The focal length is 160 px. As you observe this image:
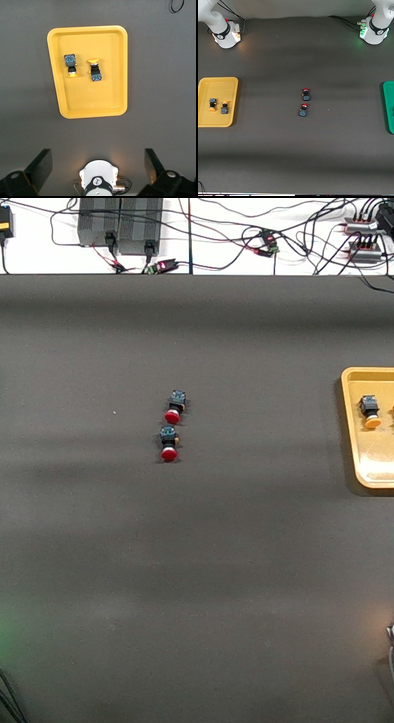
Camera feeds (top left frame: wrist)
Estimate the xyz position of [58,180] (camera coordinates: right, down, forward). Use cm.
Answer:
(-19.9, 42.0, 80.5)

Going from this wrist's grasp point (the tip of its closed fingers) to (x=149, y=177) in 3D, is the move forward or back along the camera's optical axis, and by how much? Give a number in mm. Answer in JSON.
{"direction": "back", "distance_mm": 38}

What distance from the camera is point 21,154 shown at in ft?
2.429

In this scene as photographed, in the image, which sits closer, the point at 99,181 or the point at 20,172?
the point at 20,172

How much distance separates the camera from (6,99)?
635 mm

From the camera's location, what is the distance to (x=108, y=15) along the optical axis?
0.523m

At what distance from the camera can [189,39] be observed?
54.9cm

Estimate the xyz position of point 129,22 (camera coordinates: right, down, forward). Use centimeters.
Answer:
(10.8, -25.6, 53.1)

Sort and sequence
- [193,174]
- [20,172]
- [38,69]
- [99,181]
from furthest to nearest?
1. [193,174]
2. [99,181]
3. [38,69]
4. [20,172]

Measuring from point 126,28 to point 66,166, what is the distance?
666mm

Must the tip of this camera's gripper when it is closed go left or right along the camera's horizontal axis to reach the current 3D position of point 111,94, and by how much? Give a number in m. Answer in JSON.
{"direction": "right", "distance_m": 0.058}

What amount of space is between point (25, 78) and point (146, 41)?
0.461m

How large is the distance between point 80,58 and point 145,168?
49.1 cm

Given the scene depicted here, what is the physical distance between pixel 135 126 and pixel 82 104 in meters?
0.253

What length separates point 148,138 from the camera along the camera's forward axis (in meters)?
0.711

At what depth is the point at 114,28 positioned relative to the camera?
51.5cm

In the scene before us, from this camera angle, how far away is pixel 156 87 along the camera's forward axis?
0.618 metres

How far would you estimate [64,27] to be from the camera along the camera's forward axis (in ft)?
1.683

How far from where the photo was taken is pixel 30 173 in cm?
11.7

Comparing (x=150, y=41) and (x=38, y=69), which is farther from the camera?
(x=38, y=69)

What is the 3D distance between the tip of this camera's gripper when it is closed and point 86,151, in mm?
605

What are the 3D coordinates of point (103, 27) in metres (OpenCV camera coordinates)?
(0.017, -0.230, 0.517)

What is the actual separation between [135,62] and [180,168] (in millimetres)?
604

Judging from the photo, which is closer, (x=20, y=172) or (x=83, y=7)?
(x=20, y=172)

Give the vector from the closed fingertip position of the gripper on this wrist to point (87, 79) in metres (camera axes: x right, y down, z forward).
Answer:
(-0.035, -0.131, 0.441)

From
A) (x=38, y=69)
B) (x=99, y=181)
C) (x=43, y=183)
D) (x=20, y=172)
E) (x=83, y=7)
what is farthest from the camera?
(x=99, y=181)

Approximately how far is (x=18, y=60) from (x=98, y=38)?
0.298 meters
